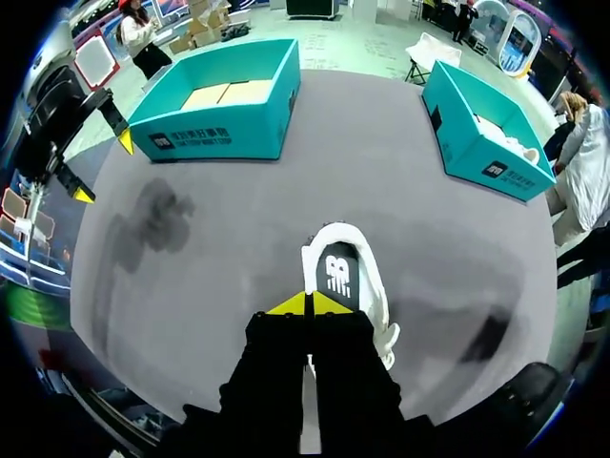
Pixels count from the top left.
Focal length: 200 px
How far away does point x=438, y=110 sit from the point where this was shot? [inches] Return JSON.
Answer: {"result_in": 14.5}
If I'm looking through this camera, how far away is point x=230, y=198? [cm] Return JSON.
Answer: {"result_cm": 35.4}
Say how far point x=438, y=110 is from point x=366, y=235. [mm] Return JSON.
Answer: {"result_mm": 372}
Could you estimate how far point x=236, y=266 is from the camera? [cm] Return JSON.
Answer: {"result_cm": 31.1}
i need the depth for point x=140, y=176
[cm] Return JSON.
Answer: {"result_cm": 38.9}
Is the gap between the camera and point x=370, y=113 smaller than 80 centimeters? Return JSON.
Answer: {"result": true}
